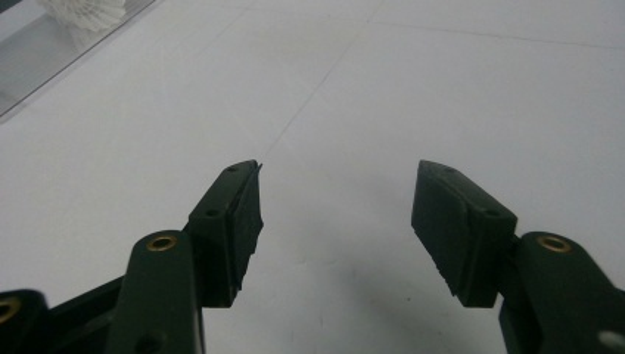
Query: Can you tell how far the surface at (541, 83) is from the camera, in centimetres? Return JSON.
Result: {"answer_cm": 17.3}
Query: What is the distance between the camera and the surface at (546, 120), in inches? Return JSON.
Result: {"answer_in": 6.3}
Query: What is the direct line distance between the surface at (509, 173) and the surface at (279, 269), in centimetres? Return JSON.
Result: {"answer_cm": 11.4}
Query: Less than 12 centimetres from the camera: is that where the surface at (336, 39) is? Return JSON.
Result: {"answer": false}
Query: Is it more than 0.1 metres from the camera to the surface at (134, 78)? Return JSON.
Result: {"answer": true}
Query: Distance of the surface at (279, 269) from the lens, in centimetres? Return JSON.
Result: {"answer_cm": 14.3}
